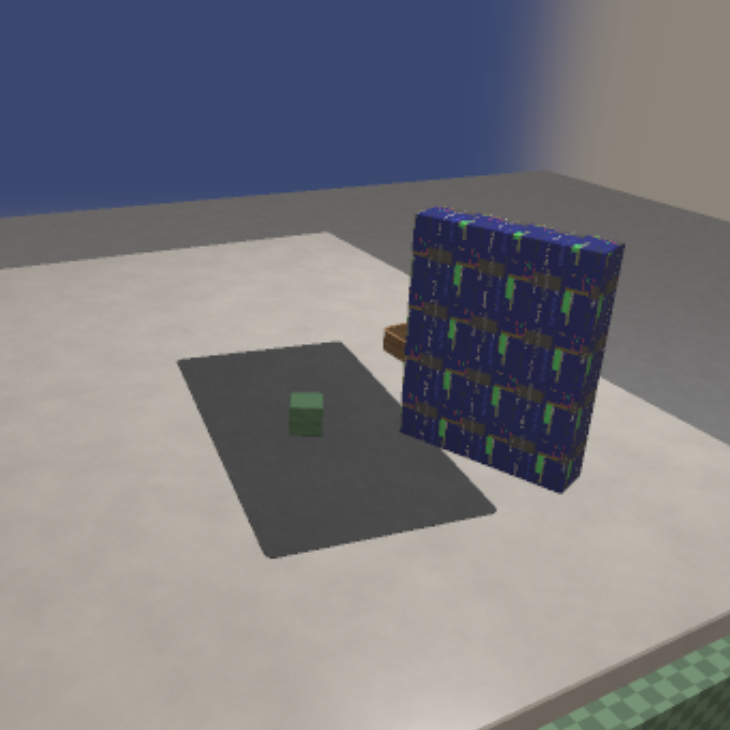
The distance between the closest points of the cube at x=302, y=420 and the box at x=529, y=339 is 8 cm.
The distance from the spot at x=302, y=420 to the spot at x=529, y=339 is 26 cm.
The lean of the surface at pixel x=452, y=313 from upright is 0 deg.
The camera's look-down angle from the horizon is 24 deg.
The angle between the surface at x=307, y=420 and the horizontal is 90 deg.
